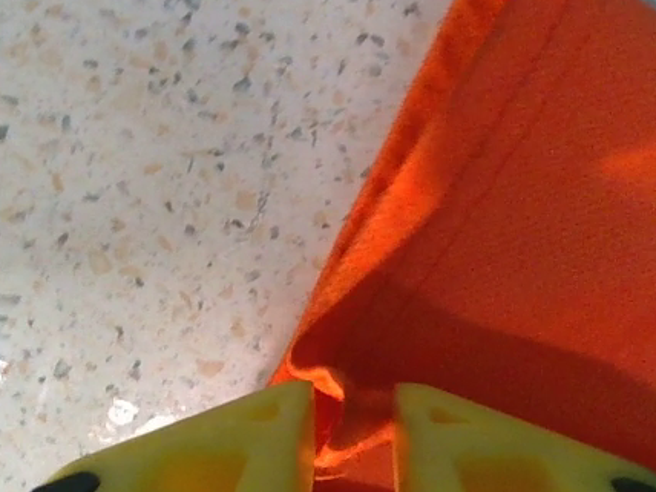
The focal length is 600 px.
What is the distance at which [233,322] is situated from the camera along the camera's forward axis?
0.403 feet

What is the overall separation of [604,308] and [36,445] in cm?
12.3

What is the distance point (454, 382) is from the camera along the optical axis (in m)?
0.131

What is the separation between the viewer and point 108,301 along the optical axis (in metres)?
0.116

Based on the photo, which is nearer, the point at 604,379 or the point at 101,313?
the point at 101,313

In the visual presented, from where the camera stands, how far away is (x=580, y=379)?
5.48 inches

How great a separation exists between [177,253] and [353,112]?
0.044 m

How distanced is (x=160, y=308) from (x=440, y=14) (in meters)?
0.081

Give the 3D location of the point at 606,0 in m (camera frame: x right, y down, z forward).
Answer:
(0.057, -0.050, 0.116)

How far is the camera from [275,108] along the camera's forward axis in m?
0.114

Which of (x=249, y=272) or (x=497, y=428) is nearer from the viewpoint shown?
(x=497, y=428)

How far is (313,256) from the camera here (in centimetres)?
12.3

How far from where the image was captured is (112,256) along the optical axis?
114 mm

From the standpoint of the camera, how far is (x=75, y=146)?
107 mm

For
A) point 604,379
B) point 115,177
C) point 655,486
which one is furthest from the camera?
point 604,379

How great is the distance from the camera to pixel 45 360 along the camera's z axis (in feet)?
0.381

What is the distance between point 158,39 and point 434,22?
0.176 ft

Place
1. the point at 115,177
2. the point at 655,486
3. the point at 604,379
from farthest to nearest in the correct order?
the point at 604,379
the point at 115,177
the point at 655,486

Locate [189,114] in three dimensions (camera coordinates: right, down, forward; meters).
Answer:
(-0.026, -0.025, 0.110)

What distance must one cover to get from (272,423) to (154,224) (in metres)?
0.052

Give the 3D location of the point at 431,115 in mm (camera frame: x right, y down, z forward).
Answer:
(20, -26, 116)

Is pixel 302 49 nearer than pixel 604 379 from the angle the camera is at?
Yes

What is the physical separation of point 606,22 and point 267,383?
102mm
